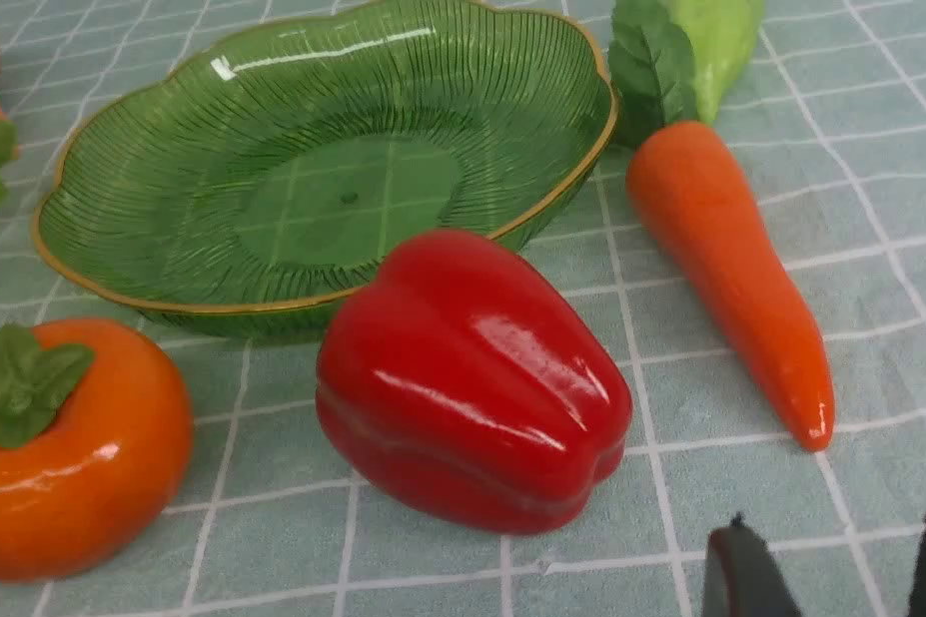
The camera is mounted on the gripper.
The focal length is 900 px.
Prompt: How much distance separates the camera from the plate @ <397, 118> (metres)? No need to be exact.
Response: ~0.46 m.

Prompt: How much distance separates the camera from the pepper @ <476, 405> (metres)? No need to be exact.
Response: ~0.24 m.

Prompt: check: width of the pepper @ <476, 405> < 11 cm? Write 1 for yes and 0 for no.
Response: 1

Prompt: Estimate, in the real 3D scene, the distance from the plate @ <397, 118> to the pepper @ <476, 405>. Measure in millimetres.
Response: ~269 mm.

